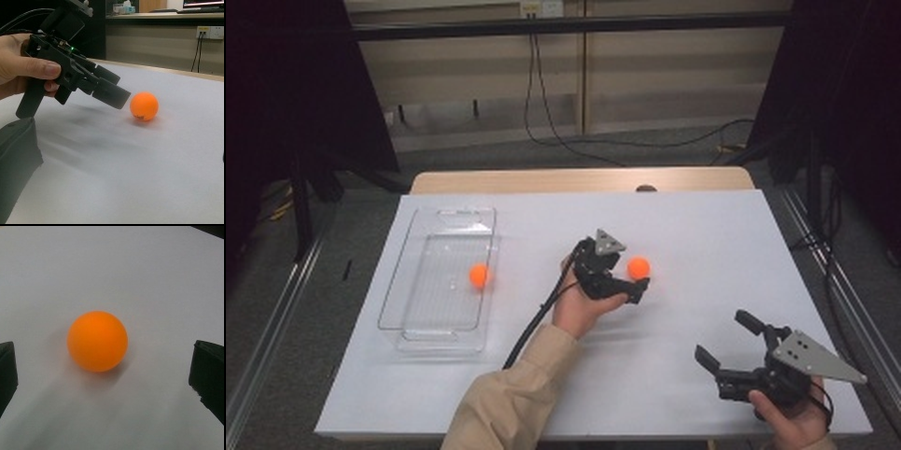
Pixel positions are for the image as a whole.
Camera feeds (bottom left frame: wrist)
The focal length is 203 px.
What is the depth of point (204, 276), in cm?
23.4
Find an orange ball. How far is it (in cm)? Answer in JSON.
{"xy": [98, 341], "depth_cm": 11.9}
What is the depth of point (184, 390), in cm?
14.2
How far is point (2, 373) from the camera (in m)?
0.073
